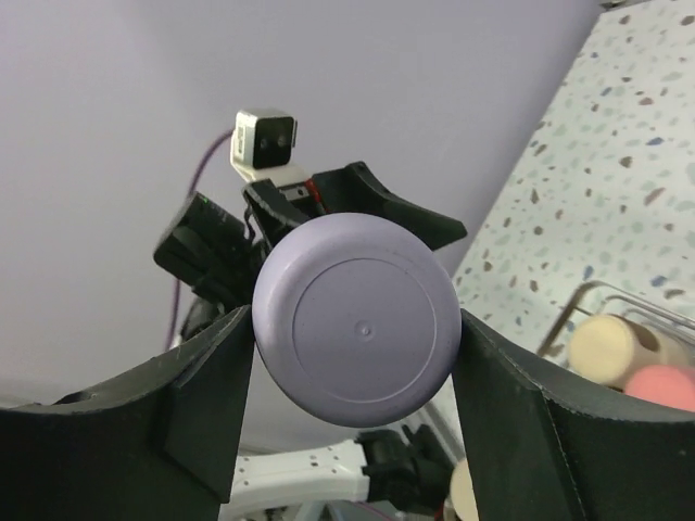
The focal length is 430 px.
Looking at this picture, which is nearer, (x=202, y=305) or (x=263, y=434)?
(x=202, y=305)

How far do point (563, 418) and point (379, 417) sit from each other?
0.196 feet

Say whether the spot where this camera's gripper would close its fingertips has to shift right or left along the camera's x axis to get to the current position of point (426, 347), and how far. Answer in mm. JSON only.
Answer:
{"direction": "right", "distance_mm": 20}

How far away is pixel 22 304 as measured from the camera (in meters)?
0.659

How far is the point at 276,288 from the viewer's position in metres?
0.110

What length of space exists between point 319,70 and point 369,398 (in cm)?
64.4

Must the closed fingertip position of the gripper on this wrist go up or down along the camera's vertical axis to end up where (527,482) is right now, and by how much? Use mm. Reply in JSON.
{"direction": "down", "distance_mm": 22}

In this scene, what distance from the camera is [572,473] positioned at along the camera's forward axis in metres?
0.062

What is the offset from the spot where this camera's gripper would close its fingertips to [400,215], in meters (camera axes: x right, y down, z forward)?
(0.037, -0.060, 0.199)

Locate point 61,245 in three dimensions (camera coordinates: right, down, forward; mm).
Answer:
(-450, -32, 645)

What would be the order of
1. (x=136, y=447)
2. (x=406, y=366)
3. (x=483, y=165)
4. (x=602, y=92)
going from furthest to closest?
(x=483, y=165), (x=602, y=92), (x=406, y=366), (x=136, y=447)

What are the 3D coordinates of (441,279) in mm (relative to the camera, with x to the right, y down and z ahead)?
(23, 3, 117)

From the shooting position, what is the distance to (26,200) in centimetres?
61.2

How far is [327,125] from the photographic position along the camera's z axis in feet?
2.258

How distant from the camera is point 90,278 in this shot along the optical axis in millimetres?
672

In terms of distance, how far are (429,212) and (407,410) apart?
9.38 inches

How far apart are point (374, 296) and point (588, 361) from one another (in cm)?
35.2

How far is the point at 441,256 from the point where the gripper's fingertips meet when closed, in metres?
0.687

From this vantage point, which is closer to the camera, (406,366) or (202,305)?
(406,366)

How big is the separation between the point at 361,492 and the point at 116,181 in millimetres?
563

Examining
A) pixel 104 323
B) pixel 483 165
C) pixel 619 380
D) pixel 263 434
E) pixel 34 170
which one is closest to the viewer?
pixel 619 380

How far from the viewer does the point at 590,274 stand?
54.7cm

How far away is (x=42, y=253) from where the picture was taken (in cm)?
64.2

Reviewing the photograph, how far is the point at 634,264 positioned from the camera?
50.0cm

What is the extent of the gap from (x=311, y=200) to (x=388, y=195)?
65mm

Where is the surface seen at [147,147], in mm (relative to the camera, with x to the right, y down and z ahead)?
(-311, -179, 631)

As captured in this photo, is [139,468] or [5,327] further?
[5,327]
